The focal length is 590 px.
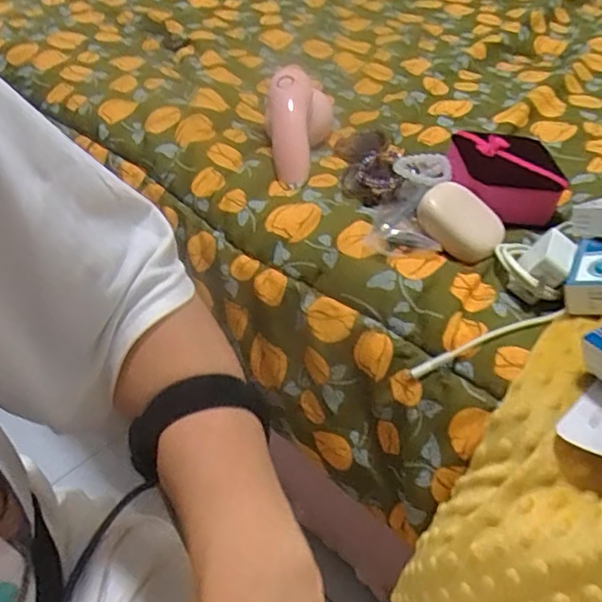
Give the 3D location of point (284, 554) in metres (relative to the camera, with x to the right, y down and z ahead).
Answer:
(-0.007, 0.103, 0.242)

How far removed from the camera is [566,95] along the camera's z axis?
2.335 feet

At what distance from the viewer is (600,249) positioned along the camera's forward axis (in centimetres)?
46.6

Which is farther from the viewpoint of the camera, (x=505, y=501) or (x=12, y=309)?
(x=505, y=501)

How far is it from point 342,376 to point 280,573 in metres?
0.269

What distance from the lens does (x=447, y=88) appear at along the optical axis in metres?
0.751

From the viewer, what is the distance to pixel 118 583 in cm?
34.5

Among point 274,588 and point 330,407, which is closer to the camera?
point 274,588

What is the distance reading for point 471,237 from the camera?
506mm

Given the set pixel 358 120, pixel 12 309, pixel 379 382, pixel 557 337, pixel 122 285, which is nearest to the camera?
pixel 12 309

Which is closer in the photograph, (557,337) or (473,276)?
(557,337)

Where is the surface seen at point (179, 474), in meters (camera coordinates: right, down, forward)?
(-0.054, 0.077, 0.263)

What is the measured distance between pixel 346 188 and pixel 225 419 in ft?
1.176

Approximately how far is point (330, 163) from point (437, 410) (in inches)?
11.93

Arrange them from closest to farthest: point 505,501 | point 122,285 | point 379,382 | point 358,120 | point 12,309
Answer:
point 12,309 → point 122,285 → point 505,501 → point 379,382 → point 358,120

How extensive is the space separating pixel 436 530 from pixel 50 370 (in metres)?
0.282

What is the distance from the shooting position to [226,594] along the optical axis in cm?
22.8

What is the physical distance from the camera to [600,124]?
2.188 ft

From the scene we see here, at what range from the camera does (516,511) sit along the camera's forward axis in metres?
0.370

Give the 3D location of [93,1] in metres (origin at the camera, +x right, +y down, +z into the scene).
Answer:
(-0.339, -0.488, 0.970)

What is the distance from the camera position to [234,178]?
61.0 centimetres

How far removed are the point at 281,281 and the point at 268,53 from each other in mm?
462

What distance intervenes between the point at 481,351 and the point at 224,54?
1.965 ft
